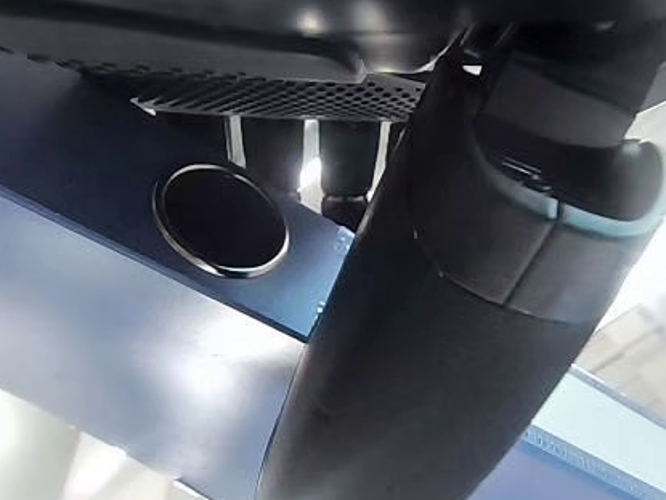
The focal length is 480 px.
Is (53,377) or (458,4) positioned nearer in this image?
(458,4)

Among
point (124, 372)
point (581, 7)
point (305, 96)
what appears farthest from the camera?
point (124, 372)

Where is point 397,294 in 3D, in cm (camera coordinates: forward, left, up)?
(5.0, -0.7, -0.5)

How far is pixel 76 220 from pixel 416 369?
0.214 feet

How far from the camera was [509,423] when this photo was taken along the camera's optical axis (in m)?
0.052

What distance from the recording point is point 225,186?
9.3 cm

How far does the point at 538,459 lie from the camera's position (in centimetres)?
10.5

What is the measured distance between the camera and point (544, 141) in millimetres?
48

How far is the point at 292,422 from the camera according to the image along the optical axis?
0.063 m

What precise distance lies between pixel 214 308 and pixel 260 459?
0.053 m

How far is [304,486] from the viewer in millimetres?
64

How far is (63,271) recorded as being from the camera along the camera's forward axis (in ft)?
0.312

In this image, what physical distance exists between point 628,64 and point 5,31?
0.063 meters

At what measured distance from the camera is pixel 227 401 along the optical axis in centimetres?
10.8

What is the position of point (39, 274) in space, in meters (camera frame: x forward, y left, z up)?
(0.099, 0.058, -0.005)

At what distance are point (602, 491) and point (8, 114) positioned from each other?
14.3 cm

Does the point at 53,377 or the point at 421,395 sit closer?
the point at 421,395

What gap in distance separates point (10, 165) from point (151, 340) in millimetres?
42

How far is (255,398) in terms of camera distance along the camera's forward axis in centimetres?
10.3

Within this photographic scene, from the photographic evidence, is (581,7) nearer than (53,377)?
Yes

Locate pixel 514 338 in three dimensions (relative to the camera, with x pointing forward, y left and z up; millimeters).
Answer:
(48, -18, -9)

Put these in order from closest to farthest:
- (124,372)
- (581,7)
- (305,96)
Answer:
(581,7), (305,96), (124,372)

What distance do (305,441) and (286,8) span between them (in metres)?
0.050
